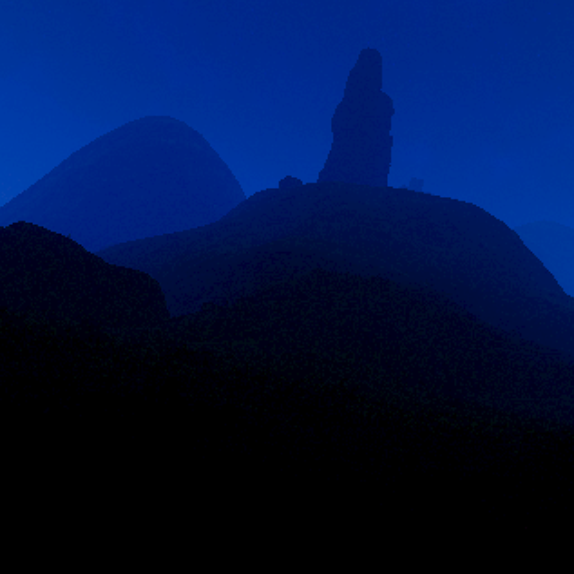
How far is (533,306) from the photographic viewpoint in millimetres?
60019

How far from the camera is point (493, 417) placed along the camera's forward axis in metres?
20.6

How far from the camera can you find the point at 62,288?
29.3 m

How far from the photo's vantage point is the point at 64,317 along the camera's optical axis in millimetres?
28823

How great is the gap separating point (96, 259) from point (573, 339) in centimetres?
4427

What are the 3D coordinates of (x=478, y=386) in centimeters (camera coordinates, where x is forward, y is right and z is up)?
(3202, 1032, -544)

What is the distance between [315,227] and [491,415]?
4766 cm

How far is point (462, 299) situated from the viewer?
55672 mm

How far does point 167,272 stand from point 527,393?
3688cm

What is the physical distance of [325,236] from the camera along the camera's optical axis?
214ft

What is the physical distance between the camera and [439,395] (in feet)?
84.0

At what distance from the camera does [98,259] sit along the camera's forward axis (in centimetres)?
3304

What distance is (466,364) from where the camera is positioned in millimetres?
33212

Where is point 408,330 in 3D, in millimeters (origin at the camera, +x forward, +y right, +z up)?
(35307, 7158, -2647)

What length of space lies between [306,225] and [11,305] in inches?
1707

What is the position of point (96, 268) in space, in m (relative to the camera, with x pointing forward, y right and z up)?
(30.20, -10.06, 0.98)
